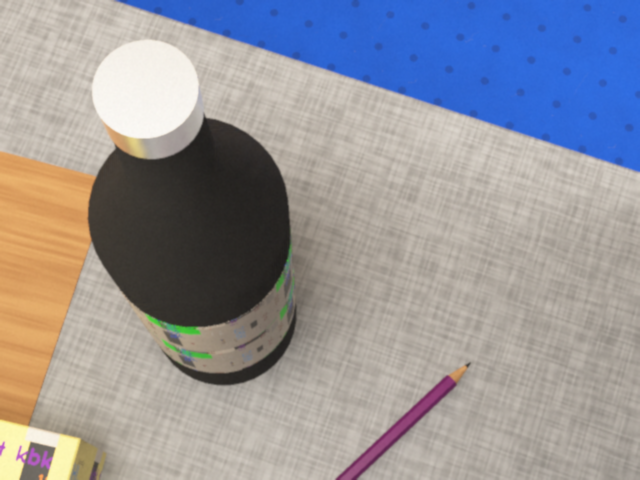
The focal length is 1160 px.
Tell me how far into the scene the surface at (344, 471) sits, measured from the camera. The surface at (344, 471) sits 592 mm from the camera.
Tell me how far into the scene the bottle seen at (191, 220) sits, measured from the camera. The bottle seen at (191, 220) sits 392 mm from the camera.
Tell me how far into the scene the surface at (106, 251) sits, measured from the camera. The surface at (106, 251) sits 426 mm from the camera.
Tell me how far into the scene the surface at (215, 388) sits, measured from the camera. The surface at (215, 388) sits 608 mm from the camera.
Tell me how far into the scene the surface at (42, 449) sits, measured from the camera. The surface at (42, 449) sits 528 mm from the camera.
